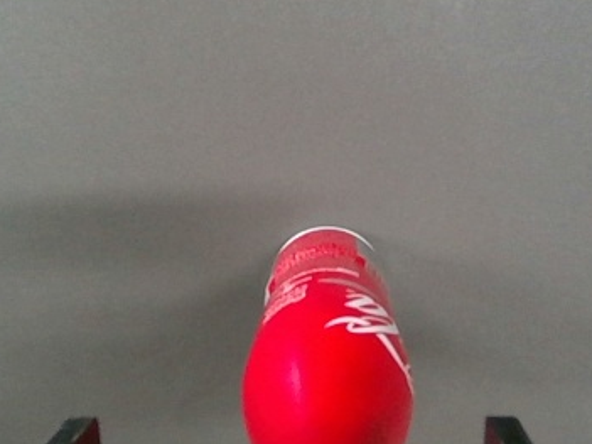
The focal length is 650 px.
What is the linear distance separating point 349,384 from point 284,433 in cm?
1.9

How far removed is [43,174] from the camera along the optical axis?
0.925 ft

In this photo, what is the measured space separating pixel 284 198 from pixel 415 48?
0.276 ft

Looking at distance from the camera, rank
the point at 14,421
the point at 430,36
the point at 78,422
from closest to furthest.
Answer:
the point at 78,422 → the point at 430,36 → the point at 14,421

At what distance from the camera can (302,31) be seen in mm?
266

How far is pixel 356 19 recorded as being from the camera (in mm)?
265

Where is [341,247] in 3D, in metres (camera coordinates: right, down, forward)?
(0.018, 0.010, 0.249)

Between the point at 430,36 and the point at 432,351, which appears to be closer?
the point at 430,36

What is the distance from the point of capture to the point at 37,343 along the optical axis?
300mm

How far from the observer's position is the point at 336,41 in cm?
26.7

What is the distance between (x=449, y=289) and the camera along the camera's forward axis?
0.290 metres

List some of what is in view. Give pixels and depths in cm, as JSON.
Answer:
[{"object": "coke bottle", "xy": [326, 409], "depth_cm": 14.8}]

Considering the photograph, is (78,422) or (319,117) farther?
(319,117)

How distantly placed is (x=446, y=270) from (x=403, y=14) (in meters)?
0.112

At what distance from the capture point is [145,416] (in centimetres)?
30.7

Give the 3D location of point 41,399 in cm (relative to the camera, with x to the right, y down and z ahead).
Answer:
(-11.7, 8.2, 30.6)

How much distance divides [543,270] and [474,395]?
6.7 cm

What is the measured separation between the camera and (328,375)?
15.5 cm
